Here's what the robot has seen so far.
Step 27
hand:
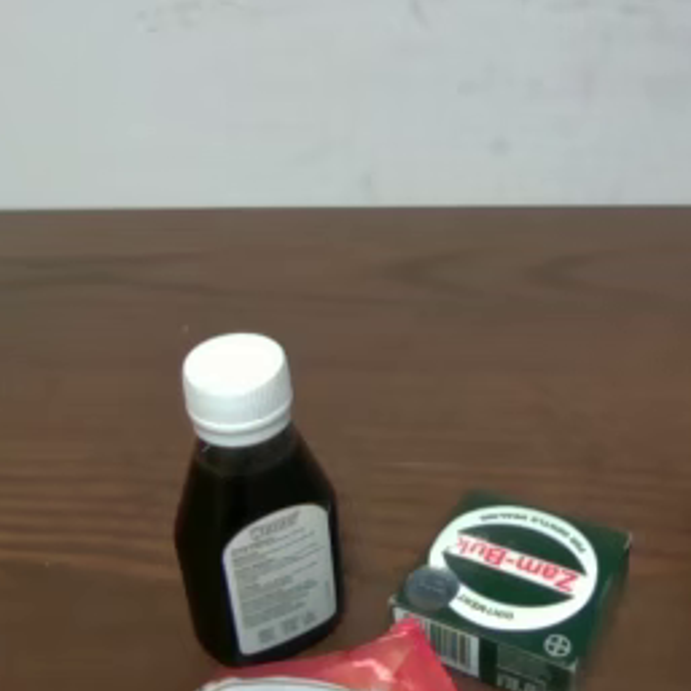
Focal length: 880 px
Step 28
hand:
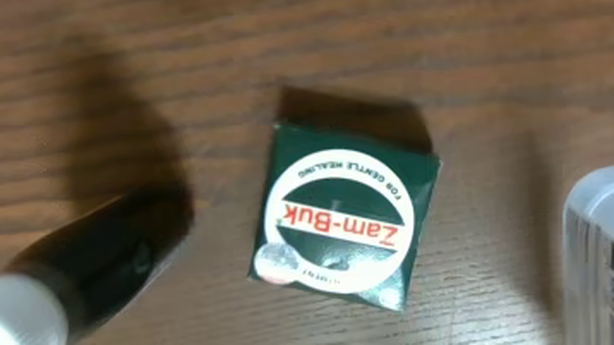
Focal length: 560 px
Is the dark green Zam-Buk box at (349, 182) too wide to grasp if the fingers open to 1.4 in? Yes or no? Yes
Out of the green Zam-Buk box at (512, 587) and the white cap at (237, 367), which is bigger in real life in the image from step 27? The green Zam-Buk box
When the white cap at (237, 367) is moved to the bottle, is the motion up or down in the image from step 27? Down
